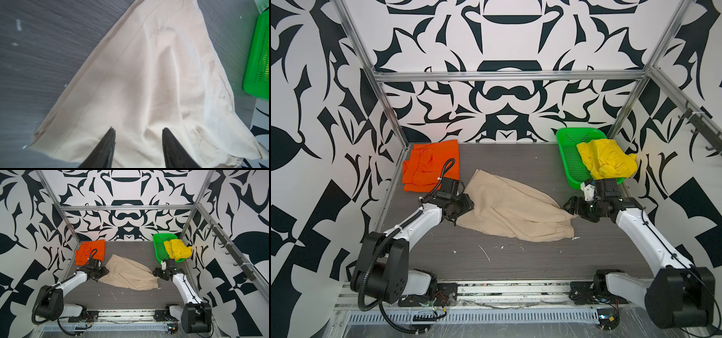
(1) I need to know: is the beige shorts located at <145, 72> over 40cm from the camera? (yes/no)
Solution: no
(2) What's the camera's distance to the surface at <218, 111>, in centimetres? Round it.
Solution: 24cm
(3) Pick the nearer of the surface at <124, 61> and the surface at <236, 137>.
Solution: the surface at <124, 61>
